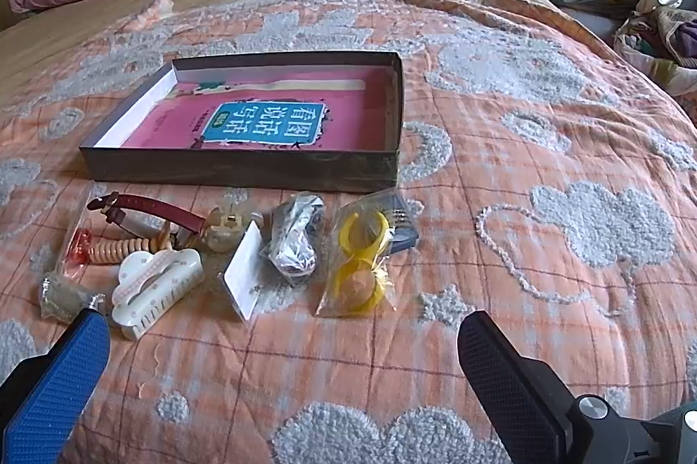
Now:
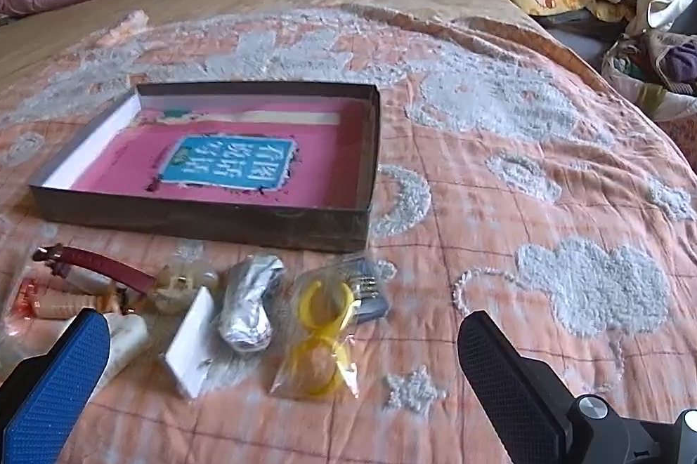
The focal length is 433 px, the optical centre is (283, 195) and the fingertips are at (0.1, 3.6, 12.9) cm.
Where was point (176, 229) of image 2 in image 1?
[221, 179]
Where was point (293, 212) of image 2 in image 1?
[328, 155]
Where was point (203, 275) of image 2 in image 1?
[250, 214]
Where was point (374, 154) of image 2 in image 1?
[398, 113]
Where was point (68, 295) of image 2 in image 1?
[121, 241]
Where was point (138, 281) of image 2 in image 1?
[190, 221]
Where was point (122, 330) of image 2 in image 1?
[178, 262]
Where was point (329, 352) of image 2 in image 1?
[368, 272]
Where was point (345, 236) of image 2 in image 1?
[376, 178]
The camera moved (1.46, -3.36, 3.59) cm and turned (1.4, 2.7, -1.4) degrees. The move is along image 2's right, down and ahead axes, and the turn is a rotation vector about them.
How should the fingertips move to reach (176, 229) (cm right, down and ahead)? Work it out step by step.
In image 1: (221, 179)
Lens distortion: small
With the camera's turn undone = (221, 179) rotated by (-1.4, -2.7, 1.4) degrees = (200, 188)
Disparity in y = 188 - 229 = -41 px
Pixels from centre = 188 - 195 = -7 px
Depth = (focal length · move down - pixels from centre · move ahead) / disparity = (433 · (-3.36) - (-7) · 3.59) / (-41) = (-1454.88 - (-25.13)) / (-41) = -1429.75 / (-41) = 34.9 cm
Right of the camera ≈ -8.9 cm
Down from the camera ≈ 2.8 cm
From the fingertips = (right, down, depth) - fingertips = (-8.9, 2.8, 34.9) - (0.1, 3.6, 12.9) = (-9.0, -0.8, 22.0) cm
Between the fingers? no
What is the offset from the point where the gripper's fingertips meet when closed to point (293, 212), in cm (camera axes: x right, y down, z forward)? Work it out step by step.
In image 1: (328, 155)
Lens distortion: small
With the camera's turn undone = (328, 155) rotated by (-1.4, -2.7, 1.4) degrees = (308, 167)
Disparity in y = 167 - 212 = -45 px
Pixels from centre = 167 - 195 = -28 px
Depth = (focal length · move down - pixels from centre · move ahead) / disparity = (433 · (-3.36) - (-28) · 3.59) / (-45) = (-1454.88 - (-100.52)) / (-45) = -1354.36 / (-45) = 30.1 cm
Right of the camera = (x - centre x) · depth / focal length = (293 - 283) · 30.1 / 433 = 0.7 cm
Down from the camera = (y - centre y) · depth / focal length = (212 - 195) · 30.1 / 433 = 1.2 cm
From the fingertips = (right, down, depth) - fingertips = (0.7, 1.2, 30.1) - (0.1, 3.6, 12.9) = (0.6, -2.4, 17.2) cm
Between the fingers? no
